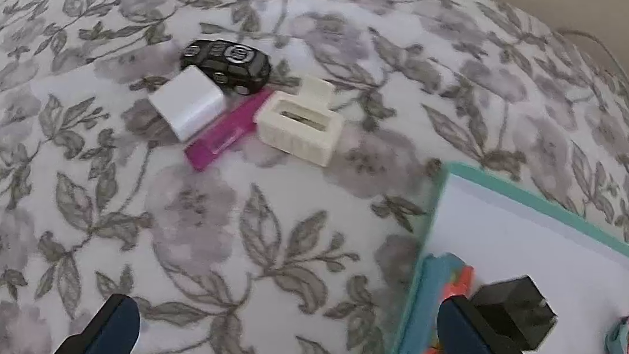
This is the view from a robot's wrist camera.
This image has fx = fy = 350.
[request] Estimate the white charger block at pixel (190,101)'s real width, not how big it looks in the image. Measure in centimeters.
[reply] 4.1 cm
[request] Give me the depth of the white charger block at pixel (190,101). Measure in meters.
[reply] 0.228 m
